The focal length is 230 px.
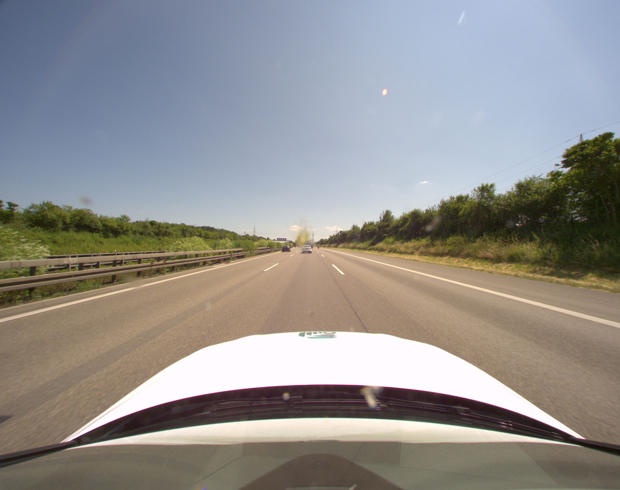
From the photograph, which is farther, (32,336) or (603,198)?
(603,198)

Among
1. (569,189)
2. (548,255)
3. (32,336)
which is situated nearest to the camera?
(32,336)

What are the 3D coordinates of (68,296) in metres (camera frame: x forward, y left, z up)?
(6.71, 7.10, -1.52)

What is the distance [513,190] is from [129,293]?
26.7 metres

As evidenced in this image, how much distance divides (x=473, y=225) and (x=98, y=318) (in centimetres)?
2955

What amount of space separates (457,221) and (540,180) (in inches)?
358

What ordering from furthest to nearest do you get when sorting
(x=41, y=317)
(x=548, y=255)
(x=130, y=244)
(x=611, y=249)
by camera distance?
1. (x=130, y=244)
2. (x=548, y=255)
3. (x=611, y=249)
4. (x=41, y=317)

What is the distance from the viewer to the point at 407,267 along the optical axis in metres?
15.1

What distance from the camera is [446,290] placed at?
295 inches

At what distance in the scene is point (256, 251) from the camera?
104 ft

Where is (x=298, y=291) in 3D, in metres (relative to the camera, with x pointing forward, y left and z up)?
(7.68, 0.54, -1.55)

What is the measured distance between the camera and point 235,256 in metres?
22.9

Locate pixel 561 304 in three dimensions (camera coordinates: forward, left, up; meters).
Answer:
(5.68, -6.05, -1.48)

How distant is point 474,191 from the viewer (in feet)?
73.0

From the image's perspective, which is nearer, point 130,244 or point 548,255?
point 548,255

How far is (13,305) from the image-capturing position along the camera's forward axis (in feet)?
18.9

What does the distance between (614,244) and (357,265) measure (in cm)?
1242

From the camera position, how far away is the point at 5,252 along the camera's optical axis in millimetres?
6817

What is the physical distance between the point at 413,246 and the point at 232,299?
28.2 metres

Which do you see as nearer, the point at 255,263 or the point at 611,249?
the point at 611,249

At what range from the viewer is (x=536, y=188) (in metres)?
16.6

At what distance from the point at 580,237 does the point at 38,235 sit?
163 feet

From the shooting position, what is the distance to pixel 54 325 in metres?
4.60
